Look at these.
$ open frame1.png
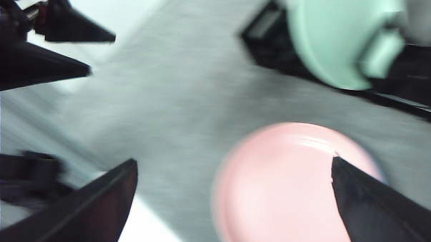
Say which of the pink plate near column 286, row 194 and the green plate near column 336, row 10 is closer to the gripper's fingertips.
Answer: The pink plate.
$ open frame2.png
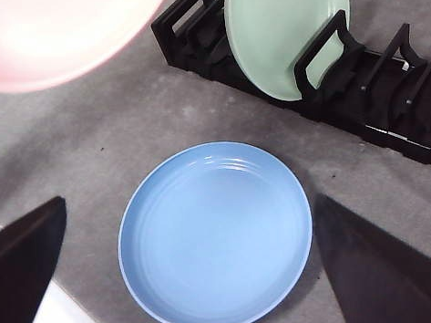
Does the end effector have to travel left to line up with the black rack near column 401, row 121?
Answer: No.
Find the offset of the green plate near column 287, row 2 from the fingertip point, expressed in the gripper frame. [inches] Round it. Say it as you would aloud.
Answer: Right by four inches, then up by one inch, then forward by fifteen inches.
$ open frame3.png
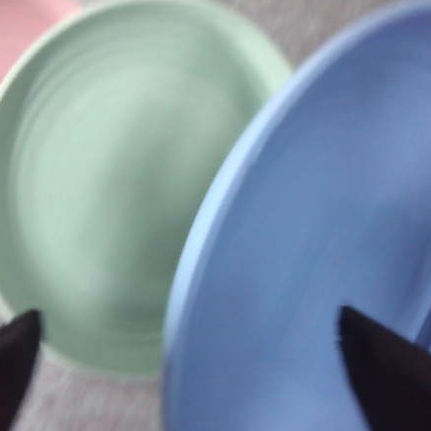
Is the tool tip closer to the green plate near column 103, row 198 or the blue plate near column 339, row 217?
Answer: The blue plate.
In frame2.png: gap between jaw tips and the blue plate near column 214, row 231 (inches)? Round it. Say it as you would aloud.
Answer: Thirteen inches.
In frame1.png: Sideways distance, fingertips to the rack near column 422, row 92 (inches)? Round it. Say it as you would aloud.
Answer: Right by nine inches.
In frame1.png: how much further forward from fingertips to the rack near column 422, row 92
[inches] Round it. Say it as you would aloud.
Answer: Eleven inches.
